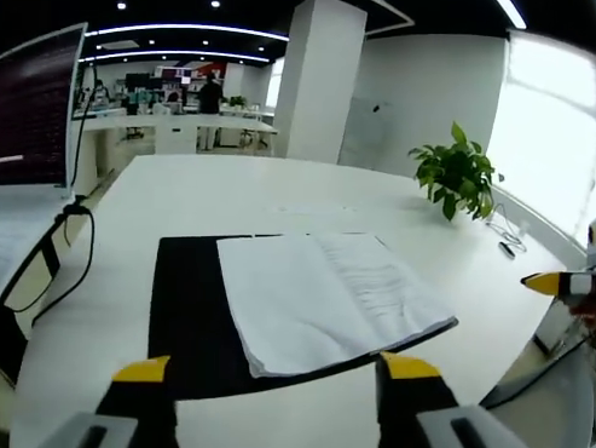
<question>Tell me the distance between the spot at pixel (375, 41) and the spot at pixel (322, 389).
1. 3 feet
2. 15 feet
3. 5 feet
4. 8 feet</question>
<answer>2</answer>
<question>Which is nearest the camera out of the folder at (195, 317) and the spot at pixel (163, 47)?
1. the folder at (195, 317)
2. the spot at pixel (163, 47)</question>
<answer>1</answer>
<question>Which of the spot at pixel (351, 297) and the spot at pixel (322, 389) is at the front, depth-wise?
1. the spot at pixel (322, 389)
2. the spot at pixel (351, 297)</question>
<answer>1</answer>
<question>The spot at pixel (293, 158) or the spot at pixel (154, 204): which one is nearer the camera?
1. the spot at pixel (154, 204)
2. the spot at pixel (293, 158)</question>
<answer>1</answer>
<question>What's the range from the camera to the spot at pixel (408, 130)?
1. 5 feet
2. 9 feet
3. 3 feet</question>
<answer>2</answer>
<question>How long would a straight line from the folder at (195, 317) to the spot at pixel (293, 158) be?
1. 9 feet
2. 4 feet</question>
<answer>1</answer>
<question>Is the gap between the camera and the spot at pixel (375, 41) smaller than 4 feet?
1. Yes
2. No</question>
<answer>2</answer>
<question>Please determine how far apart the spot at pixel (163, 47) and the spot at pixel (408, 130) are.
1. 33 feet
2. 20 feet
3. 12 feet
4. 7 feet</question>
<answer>2</answer>
